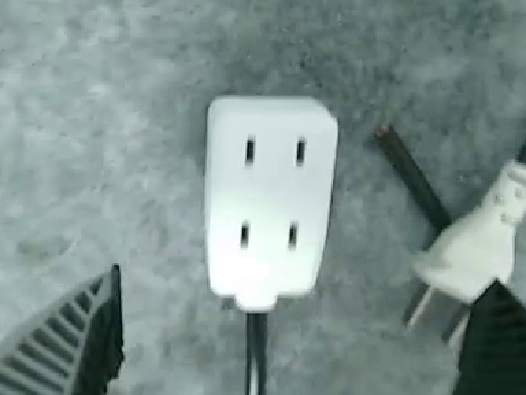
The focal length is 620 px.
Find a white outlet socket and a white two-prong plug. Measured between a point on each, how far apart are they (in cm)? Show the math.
White outlet socket: at (270, 196), depth ~ 12.7 cm
White two-prong plug: at (471, 253), depth ~ 14.9 cm
Offset in the image plane ~ 5.3 cm
Depth offset = 14.9 - 12.7 = 2.2 cm
Distance = sqrt(offset in the image plane**2 + depth offset**2) = sqrt(5.3**2 + 2.2**2) = 5.7 cm
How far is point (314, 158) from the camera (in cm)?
12.5
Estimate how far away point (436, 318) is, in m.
0.17
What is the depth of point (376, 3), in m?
0.14
